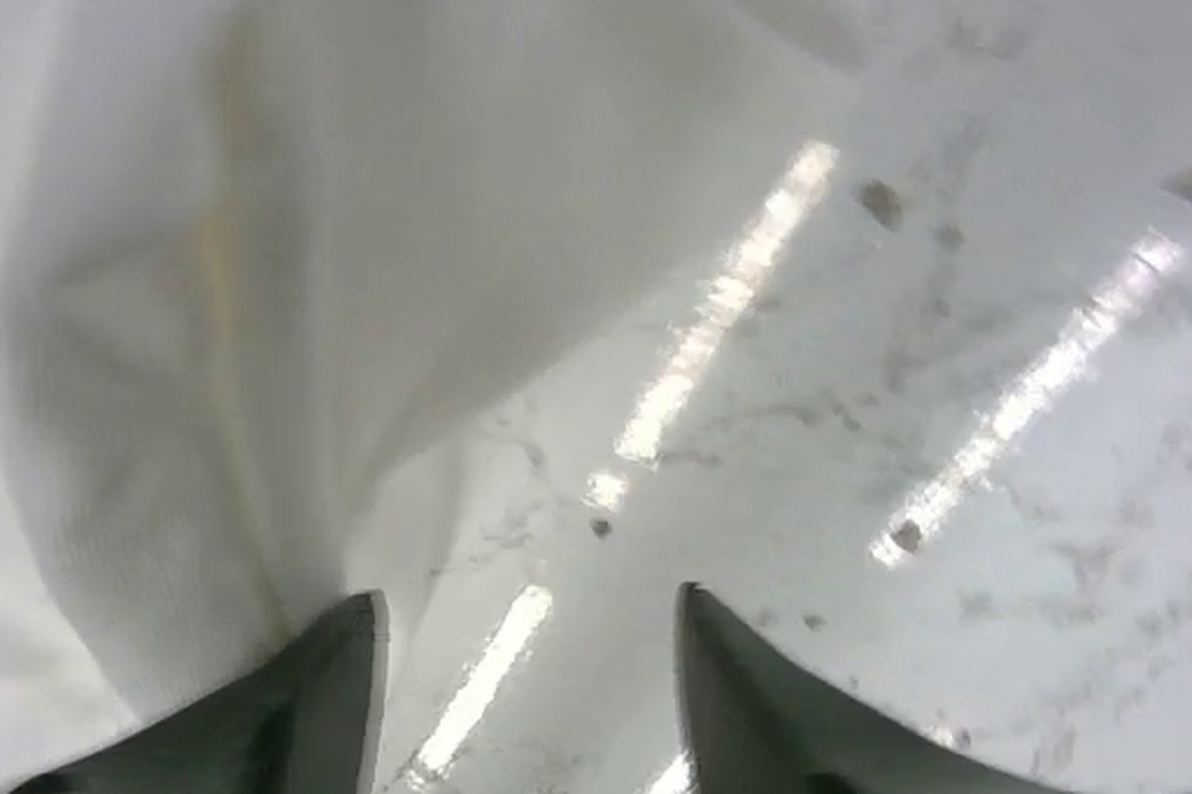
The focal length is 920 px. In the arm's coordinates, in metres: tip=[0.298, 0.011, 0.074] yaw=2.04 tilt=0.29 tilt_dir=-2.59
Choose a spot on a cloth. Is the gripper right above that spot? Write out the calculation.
Cloth: pixel (175, 227)
Going straight down, the gripper lands at: (536, 414)
Gap right in the picture: about -0.071 m
Gap up in the picture: about 0.044 m
Picture right, in the arm's axes = (cos(yaw), sin(yaw)) = (cos(2.04), sin(2.04)) = (-0.452, 0.892)
Picture up, in the arm's axes = (-sin(yaw), cos(yaw)) = (-0.892, -0.452)
Move = gap right * picture right + gap up * picture up = -0.071 * (-0.452, 0.892) + 0.044 * (-0.892, -0.452) = (-0.007, -0.083) m
Target = tip + move = (0.298, 0.011) + (-0.007, -0.083) = (0.291, -0.072) m
Distance to move = sqrt((-0.007)^2 + (-0.083)^2) = 0.083 m
Lined up (within 0.02 m)? 0.083 >= 0.02, so no
